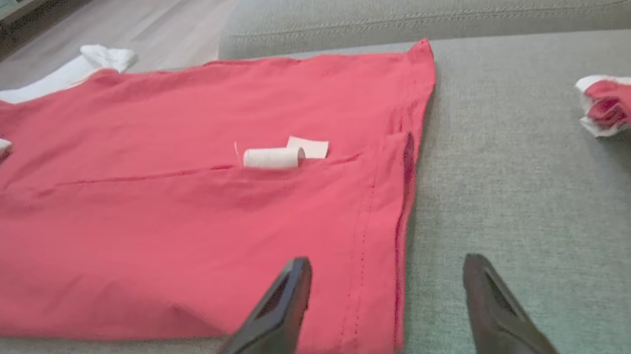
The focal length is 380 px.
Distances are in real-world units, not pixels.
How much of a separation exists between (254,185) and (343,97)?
0.092m

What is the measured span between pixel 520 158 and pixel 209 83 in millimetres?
226

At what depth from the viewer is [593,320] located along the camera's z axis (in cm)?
10.6

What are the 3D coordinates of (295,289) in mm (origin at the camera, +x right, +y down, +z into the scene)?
(-5, 28, 92)

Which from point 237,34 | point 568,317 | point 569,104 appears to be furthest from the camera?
point 237,34

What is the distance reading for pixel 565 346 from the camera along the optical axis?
0.103 metres

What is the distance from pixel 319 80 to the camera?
0.887 feet

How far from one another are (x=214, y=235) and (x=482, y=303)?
0.406ft

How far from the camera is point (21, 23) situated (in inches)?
95.40

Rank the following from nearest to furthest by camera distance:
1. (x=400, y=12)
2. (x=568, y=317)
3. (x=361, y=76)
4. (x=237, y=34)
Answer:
(x=568, y=317), (x=361, y=76), (x=400, y=12), (x=237, y=34)

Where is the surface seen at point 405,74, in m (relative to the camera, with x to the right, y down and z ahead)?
(0.058, -0.066, 0.248)

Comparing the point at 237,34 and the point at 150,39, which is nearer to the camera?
the point at 237,34

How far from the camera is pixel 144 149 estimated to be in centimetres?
24.8

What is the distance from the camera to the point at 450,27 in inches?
16.68

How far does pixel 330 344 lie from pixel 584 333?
3.32 inches

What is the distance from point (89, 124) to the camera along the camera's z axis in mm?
290

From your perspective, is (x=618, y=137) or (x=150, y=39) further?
(x=150, y=39)

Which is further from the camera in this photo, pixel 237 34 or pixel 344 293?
pixel 237 34

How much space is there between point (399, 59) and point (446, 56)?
3.7 centimetres

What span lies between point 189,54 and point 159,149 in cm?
135.8

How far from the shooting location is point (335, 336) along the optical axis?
11.6 centimetres

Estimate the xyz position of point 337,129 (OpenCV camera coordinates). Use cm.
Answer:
(1.3, -2.6, 21.2)

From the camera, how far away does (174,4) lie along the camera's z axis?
202.3 cm
